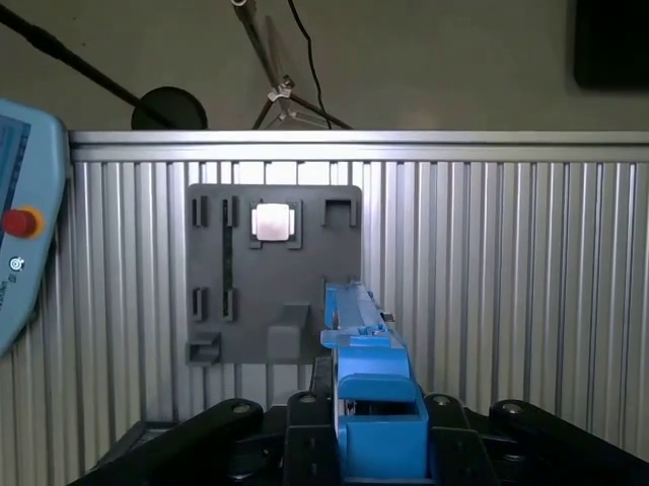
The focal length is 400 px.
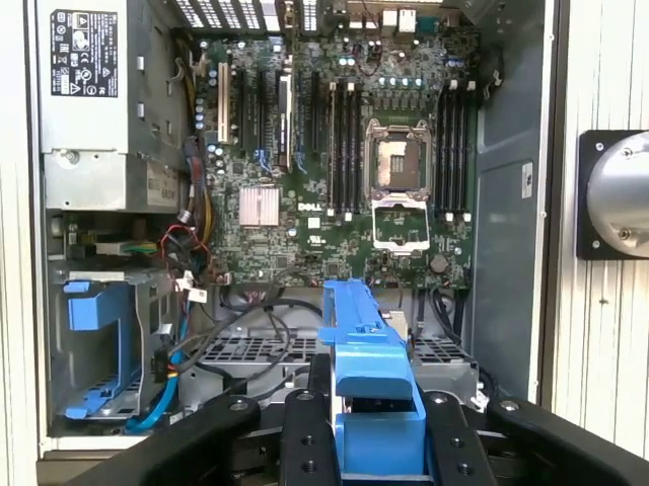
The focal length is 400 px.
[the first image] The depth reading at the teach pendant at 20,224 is 43.3 centimeters.
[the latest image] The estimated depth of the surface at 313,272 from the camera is 47.4 centimeters.
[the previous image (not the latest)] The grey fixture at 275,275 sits 47.6 centimeters from the camera.
